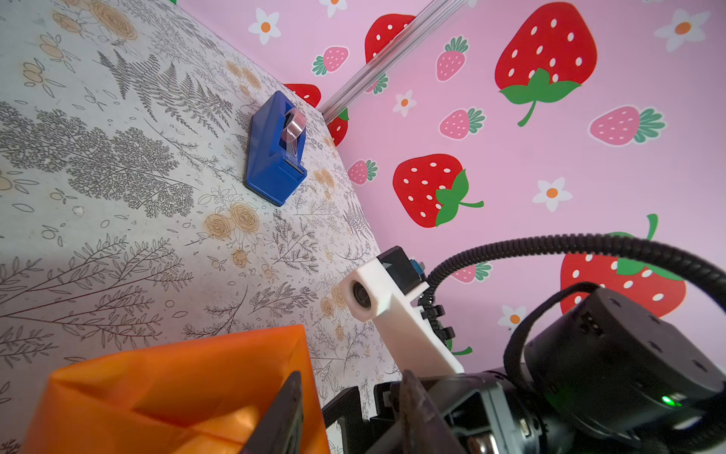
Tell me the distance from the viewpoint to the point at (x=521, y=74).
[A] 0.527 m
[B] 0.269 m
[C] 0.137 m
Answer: A
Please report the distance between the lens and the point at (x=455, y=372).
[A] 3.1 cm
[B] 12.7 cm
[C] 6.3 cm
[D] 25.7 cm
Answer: B
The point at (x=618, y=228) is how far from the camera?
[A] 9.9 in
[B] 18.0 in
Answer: B
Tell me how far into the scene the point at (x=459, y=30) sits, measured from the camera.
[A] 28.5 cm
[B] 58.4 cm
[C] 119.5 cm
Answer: B
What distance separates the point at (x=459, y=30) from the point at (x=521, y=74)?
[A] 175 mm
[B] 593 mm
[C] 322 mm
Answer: A
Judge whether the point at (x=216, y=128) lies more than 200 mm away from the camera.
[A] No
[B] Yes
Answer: B
